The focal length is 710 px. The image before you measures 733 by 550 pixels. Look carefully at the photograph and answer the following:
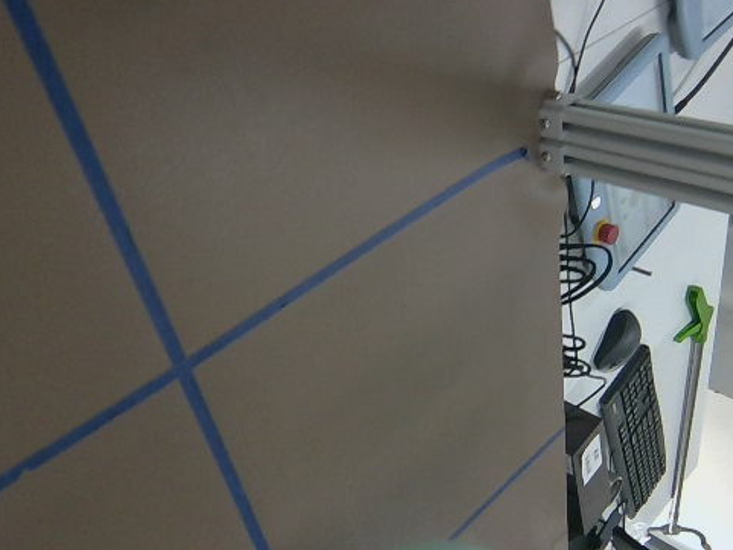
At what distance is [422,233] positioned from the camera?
1.829 feet

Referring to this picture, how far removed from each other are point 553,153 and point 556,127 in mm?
25

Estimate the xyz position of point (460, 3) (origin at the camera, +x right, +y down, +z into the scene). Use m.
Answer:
(0.068, -0.195, 0.506)

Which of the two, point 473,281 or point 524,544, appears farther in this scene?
point 524,544

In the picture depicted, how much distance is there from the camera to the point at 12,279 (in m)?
0.356

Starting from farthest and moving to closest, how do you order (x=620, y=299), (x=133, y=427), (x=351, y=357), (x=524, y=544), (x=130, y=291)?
(x=620, y=299)
(x=524, y=544)
(x=351, y=357)
(x=133, y=427)
(x=130, y=291)

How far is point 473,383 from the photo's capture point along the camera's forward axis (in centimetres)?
67.8

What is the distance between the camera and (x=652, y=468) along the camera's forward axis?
1.405 m

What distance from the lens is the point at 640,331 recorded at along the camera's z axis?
1.119 meters

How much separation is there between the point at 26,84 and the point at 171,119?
0.075 metres

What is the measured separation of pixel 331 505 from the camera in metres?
0.589

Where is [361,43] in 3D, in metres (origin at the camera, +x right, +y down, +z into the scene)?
(-0.003, -0.150, 0.457)

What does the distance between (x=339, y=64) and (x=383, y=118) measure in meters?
0.055

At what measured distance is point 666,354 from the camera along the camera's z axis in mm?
1285

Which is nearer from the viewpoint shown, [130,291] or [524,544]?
[130,291]

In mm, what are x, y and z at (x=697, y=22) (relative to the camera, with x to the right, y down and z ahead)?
(438, -335, 925)

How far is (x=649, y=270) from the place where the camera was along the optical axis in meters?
1.120

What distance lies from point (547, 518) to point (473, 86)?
607 mm

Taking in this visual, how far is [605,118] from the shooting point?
1.854 feet

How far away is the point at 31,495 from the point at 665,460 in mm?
1348

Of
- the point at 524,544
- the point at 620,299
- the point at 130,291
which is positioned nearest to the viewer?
the point at 130,291

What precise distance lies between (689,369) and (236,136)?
125.5 centimetres

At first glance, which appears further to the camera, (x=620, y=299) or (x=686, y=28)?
(x=620, y=299)
